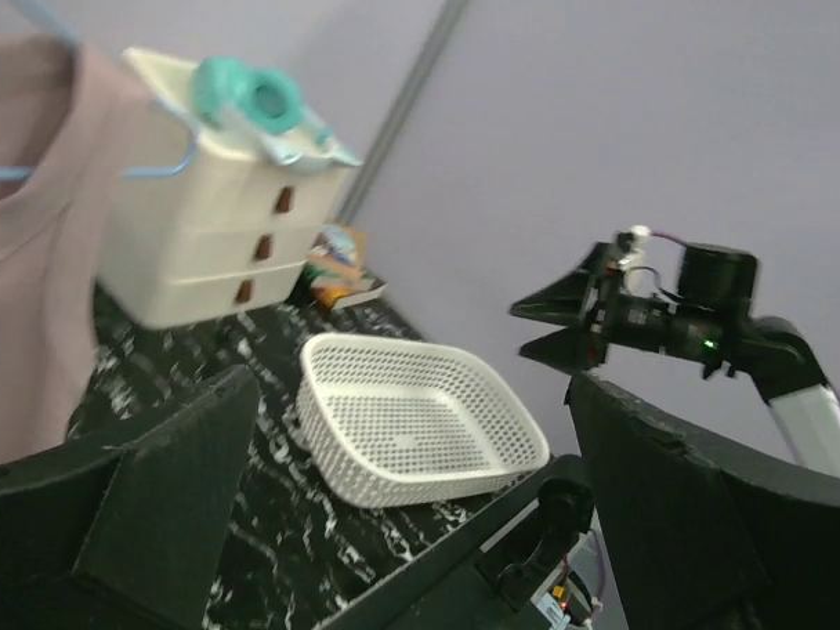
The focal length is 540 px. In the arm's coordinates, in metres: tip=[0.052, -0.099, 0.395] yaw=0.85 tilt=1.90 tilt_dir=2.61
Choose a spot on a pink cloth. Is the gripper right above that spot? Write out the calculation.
Pink cloth: pixel (60, 111)
Spot straight below the gripper: below the image
Gap right in the image ≈ -0.176 m
Gap up in the image ≈ 0.147 m
Image right, in the arm's axes = (cos(yaw), sin(yaw)) = (cos(0.85), sin(0.85)) = (0.660, 0.751)
Image up, in the arm's axes = (-sin(yaw), cos(yaw)) = (-0.751, 0.660)
Move = gap right * image right + gap up * image up = -0.176 * (0.660, 0.751) + 0.147 * (-0.751, 0.660) = (-0.227, -0.035) m
Goal = tip + move = (0.052, -0.099) + (-0.227, -0.035) = (-0.175, -0.134) m
Distance to move = sqrt((-0.227)^2 + (-0.035)^2) = 0.230 m
Lined up (within 0.02 m)? 0.230 >= 0.02, so no
